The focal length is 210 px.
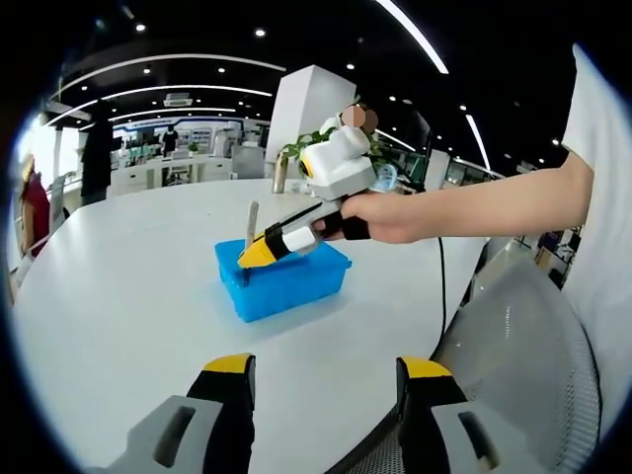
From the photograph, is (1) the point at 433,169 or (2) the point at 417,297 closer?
(2) the point at 417,297

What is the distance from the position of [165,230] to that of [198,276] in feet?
0.767

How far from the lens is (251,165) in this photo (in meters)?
2.344

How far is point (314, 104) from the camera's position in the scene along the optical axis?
8.087 feet

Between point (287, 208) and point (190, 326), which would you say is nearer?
point (190, 326)

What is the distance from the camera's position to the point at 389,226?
0.219 metres

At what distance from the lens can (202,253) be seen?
0.339 metres

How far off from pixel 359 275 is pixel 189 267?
305mm

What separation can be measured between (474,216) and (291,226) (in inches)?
7.68

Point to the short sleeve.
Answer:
(602,129)

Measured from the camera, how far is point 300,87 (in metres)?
2.345

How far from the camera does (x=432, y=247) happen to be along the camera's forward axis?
0.604 meters

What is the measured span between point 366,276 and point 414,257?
0.197 meters

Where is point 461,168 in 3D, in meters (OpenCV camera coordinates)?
(3.595, -2.404, 4.448)

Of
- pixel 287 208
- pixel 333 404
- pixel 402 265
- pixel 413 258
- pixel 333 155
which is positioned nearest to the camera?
pixel 333 404

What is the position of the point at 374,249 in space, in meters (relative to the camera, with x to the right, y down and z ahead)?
(0.111, -0.018, 0.496)

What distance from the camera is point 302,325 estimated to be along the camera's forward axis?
24.6cm

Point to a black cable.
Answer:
(443, 294)

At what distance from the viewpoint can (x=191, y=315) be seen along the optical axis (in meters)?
0.212
